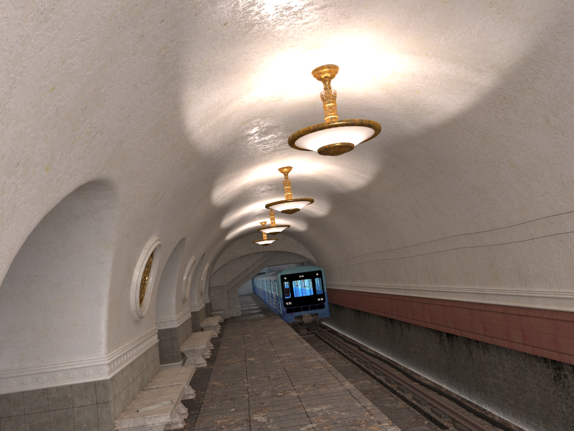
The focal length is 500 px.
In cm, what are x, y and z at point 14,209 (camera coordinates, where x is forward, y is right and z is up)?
(291, -160, 3)

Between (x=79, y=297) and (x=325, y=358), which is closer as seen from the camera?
(x=79, y=297)

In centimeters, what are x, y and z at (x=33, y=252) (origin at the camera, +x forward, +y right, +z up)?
(520, -265, -39)

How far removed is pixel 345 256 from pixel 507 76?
43.3 ft

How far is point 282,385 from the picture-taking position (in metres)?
8.50

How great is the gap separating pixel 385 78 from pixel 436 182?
9.65ft

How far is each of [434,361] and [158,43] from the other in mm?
9969

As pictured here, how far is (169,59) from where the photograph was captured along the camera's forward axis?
364 centimetres

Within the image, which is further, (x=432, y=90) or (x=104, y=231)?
(x=432, y=90)

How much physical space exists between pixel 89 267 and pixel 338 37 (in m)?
3.53

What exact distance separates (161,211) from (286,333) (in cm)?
1001

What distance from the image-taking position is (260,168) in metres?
9.61

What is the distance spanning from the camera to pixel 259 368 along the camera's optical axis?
10336 millimetres

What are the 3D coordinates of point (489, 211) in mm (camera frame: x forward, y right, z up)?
(7378, 2999, 54)

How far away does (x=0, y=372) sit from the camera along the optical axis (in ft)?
17.5

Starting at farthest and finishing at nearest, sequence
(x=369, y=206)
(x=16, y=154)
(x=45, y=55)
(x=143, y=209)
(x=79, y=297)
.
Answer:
(x=369, y=206) > (x=143, y=209) > (x=79, y=297) > (x=16, y=154) > (x=45, y=55)

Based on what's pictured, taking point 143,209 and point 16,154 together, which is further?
point 143,209

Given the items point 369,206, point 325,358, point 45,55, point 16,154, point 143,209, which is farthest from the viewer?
point 325,358

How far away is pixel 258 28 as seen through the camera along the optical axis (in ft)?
13.3

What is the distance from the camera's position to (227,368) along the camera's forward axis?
1073cm

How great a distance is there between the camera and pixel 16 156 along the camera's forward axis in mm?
2705

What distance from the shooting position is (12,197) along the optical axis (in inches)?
112

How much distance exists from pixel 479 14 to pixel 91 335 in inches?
197
